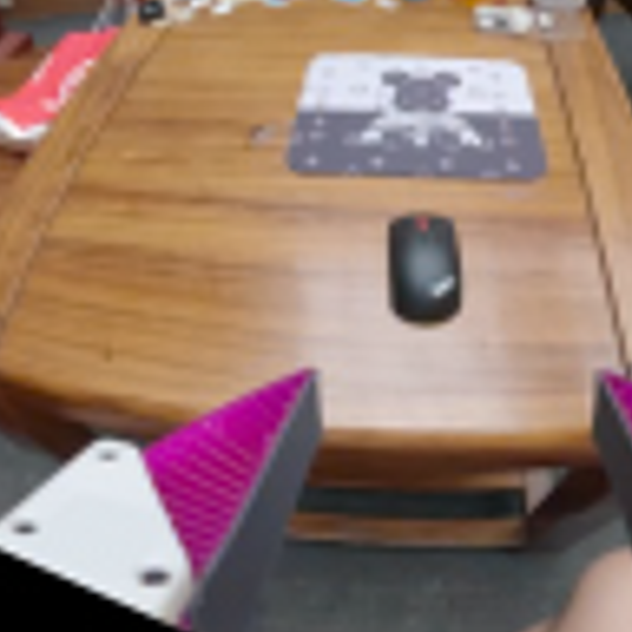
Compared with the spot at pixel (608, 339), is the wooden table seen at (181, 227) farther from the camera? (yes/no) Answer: yes
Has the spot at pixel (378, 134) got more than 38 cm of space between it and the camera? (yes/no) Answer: yes
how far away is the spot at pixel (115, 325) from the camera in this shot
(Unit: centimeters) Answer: 46.0 cm
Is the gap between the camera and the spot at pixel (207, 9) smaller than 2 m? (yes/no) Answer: yes
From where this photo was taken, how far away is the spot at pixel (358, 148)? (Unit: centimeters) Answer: 54.8 cm
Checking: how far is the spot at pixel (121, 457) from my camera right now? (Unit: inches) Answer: 4.7 in
